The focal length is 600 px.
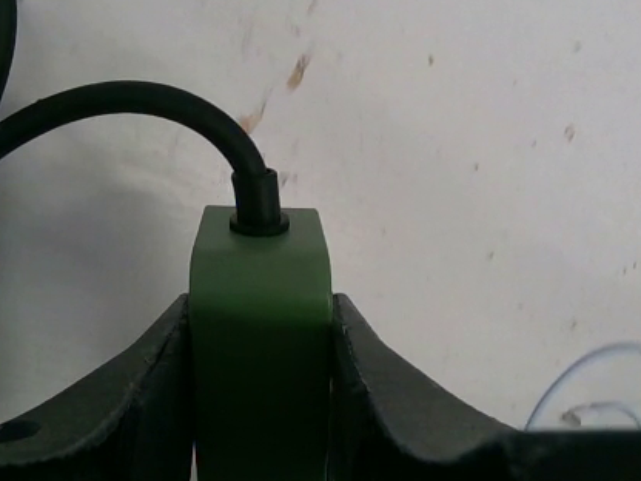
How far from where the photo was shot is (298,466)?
0.416ft

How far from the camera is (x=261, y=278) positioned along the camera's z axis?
0.116 metres

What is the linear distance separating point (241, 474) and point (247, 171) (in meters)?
0.062

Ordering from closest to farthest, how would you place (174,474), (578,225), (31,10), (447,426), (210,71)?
(447,426)
(174,474)
(31,10)
(210,71)
(578,225)

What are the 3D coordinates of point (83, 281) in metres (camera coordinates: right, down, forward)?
(-0.085, 0.014, 0.213)

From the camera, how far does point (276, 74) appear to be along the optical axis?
0.769 feet

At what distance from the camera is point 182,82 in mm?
218

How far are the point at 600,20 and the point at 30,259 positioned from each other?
300 millimetres

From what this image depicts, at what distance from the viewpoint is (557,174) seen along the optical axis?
0.317 metres

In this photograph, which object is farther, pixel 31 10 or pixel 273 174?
pixel 31 10

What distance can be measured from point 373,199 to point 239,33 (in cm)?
9.1

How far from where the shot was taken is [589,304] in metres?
0.345

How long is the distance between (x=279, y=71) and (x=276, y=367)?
0.486 feet

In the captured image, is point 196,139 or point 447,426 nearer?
point 447,426

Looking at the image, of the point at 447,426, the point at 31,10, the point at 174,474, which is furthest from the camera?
the point at 31,10

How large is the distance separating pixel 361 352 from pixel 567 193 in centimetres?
25.7

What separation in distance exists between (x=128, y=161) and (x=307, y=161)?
72mm

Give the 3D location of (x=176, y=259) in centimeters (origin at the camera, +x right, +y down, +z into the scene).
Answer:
(-5.5, 0.7, 22.7)

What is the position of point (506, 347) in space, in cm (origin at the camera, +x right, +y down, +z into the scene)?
(9.6, 5.5, 31.9)

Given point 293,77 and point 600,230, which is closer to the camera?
point 293,77

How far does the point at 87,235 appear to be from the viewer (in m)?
0.211

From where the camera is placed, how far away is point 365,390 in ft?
0.290

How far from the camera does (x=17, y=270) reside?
202 millimetres
